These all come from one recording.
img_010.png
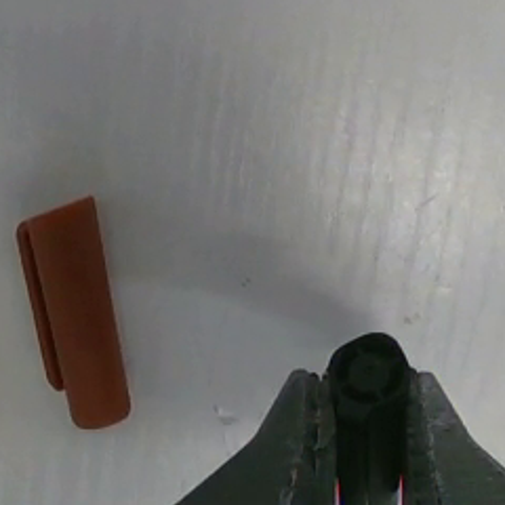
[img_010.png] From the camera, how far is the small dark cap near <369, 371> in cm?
12.8 centimetres
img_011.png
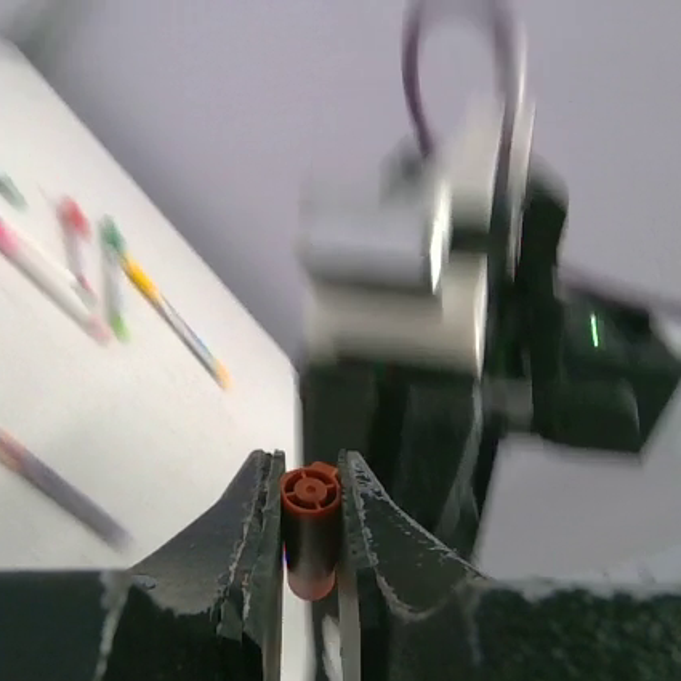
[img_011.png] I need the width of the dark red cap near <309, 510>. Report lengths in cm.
1.1 centimetres
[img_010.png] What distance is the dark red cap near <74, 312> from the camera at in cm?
14.4 centimetres
